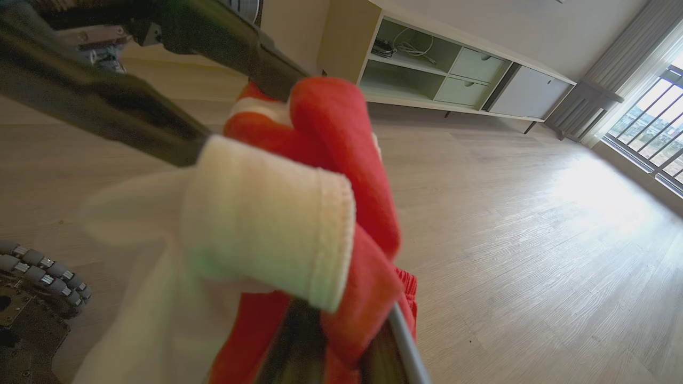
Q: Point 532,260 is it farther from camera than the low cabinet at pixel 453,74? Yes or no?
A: no
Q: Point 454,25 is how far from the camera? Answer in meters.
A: about 1.698 m
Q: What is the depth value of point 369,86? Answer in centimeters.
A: about 132.1 cm
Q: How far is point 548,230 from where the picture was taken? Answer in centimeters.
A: about 124.9 cm
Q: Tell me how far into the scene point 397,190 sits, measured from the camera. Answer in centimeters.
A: about 108.6 cm
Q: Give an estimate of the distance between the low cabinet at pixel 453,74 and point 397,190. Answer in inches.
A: about 30.8 in
